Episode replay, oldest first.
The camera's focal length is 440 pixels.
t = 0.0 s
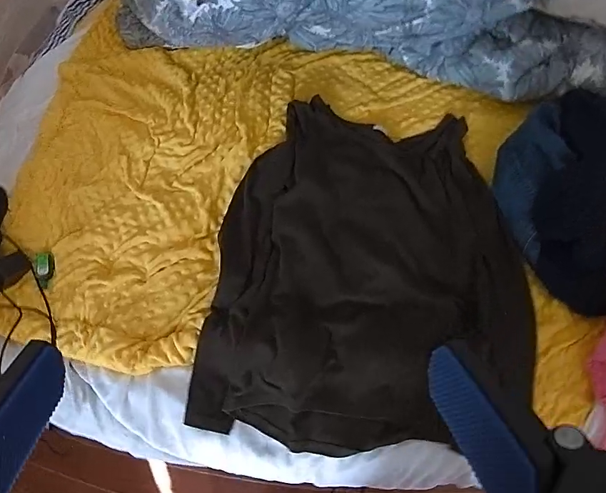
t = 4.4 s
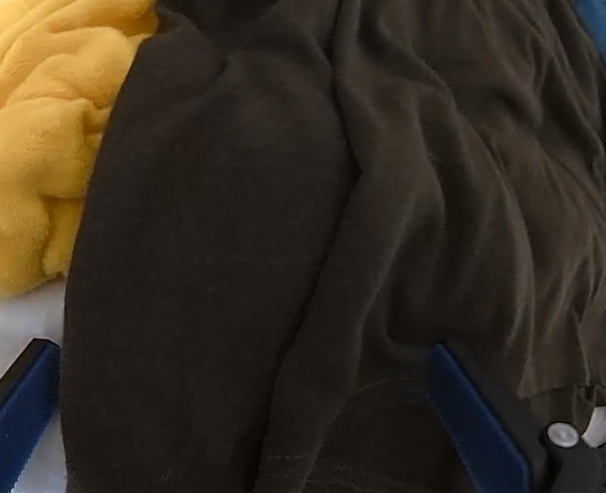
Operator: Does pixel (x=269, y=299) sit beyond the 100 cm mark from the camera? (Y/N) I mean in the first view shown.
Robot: N
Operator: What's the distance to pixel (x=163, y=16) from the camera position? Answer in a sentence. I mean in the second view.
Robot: The range from the camera to pixel (x=163, y=16) is 10.6 cm.
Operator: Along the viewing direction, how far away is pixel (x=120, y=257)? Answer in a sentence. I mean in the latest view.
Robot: The camera is separated from pixel (x=120, y=257) by 9.4 cm.
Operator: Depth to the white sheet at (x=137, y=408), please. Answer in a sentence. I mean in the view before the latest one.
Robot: The range from the camera to the white sheet at (x=137, y=408) is 53.4 cm.
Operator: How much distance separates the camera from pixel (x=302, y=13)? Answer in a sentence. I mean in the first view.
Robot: The depth of pixel (x=302, y=13) is 61.9 cm.
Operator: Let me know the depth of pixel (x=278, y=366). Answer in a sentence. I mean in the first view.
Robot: From the lens, pixel (x=278, y=366) is about 53.6 cm away.
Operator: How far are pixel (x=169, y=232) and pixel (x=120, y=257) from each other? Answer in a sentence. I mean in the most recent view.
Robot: Between pixel (x=169, y=232) and pixel (x=120, y=257), the distance is 1.3 cm.
